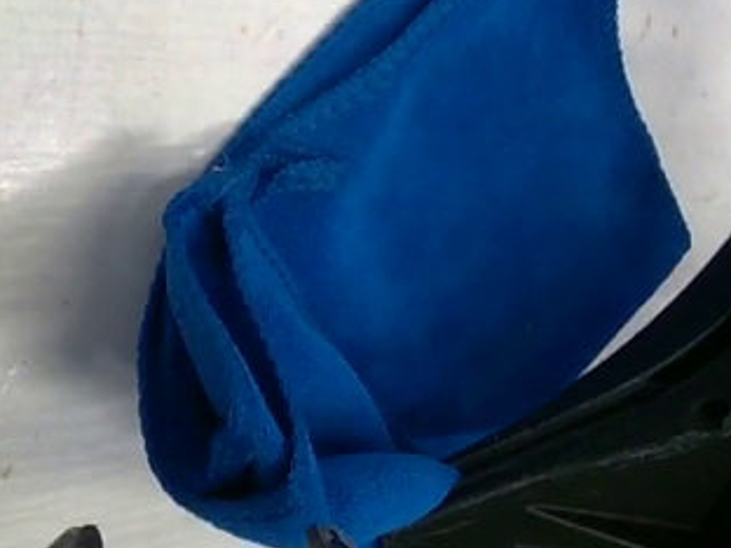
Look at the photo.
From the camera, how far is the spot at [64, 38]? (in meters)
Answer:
The depth is 0.173 m.
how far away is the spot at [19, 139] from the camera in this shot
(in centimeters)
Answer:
Approximately 17.2 cm.
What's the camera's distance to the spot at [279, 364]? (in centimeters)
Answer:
19.7 cm, roughly.
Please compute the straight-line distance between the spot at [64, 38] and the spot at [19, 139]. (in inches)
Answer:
The distance is about 0.8 in.
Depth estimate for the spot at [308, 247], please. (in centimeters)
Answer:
22.1 cm or so.
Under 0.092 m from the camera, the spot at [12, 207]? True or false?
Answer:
false
